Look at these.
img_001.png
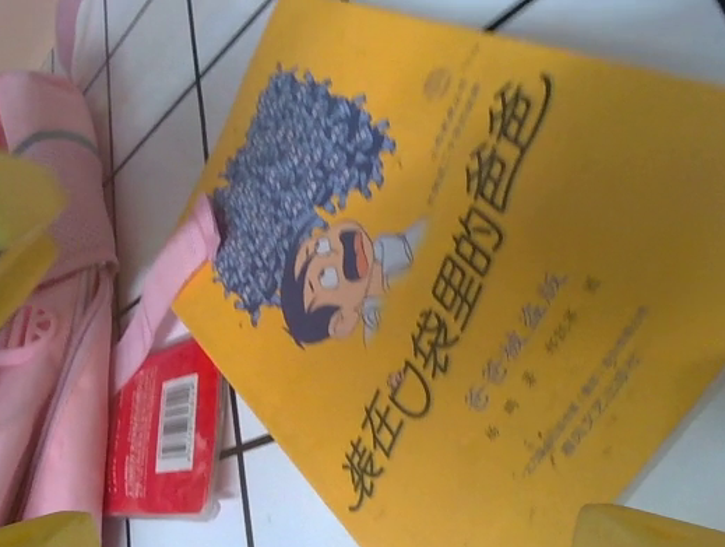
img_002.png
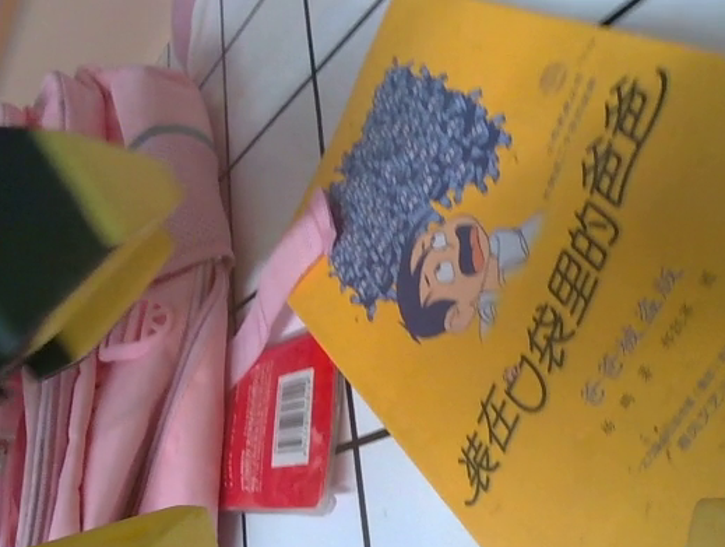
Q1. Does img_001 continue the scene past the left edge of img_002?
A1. No

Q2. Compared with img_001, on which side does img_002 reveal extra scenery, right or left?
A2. Left

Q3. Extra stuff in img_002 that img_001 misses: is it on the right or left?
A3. Left

